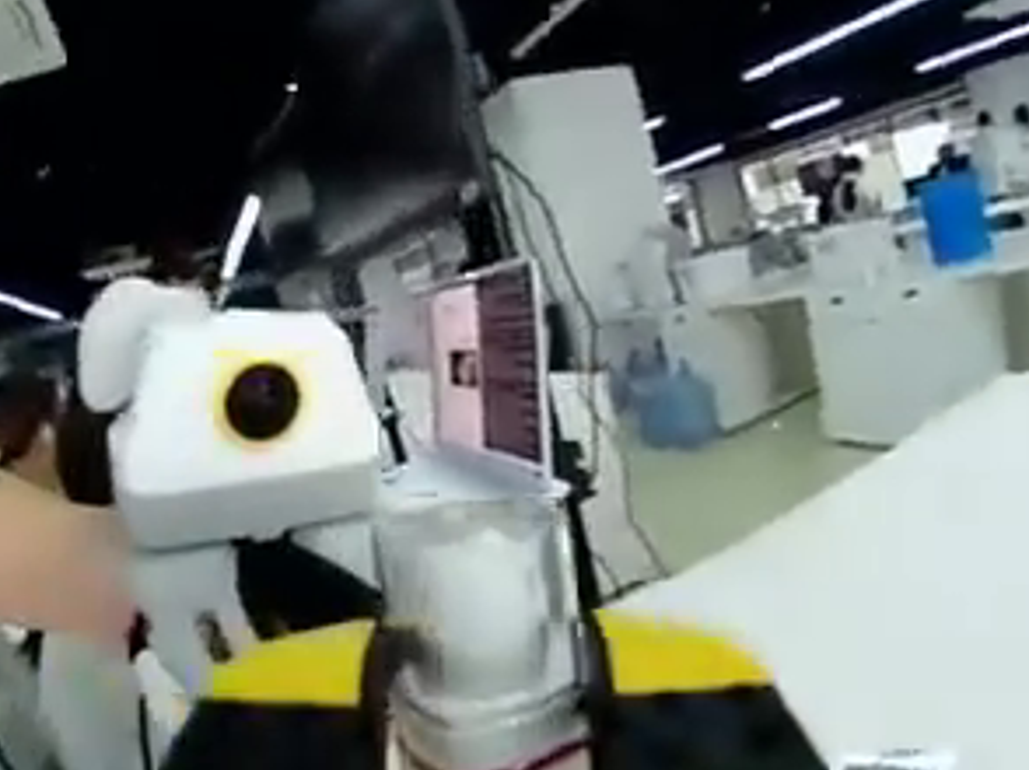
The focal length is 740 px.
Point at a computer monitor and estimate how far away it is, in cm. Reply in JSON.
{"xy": [488, 337], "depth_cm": 86.2}
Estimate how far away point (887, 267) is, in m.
2.843
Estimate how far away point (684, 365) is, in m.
3.780
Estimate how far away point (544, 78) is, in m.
5.012
